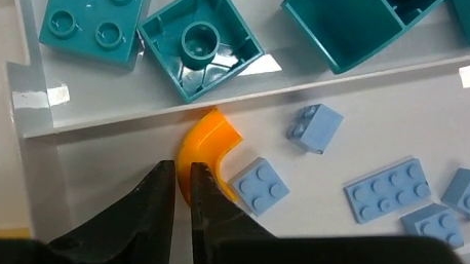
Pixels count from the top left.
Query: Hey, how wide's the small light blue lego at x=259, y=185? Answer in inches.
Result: 0.6
